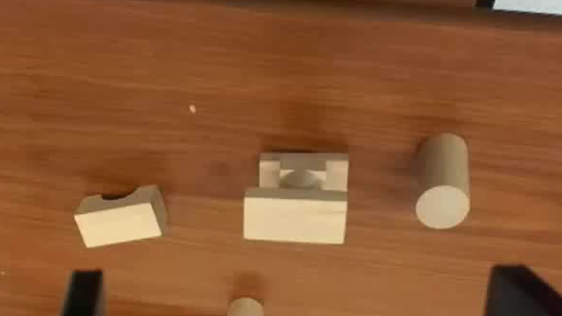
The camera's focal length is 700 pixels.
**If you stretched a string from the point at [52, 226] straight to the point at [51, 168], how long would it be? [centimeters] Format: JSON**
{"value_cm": 5.5}

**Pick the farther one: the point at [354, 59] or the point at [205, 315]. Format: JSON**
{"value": "point at [205, 315]"}

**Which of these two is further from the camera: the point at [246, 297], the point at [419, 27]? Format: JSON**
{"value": "point at [246, 297]"}

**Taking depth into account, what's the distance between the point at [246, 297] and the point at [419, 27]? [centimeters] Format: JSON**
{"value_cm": 25.1}

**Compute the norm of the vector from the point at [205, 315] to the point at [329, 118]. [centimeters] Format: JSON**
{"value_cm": 20.8}

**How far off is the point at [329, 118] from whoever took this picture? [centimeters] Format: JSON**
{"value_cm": 49.5}

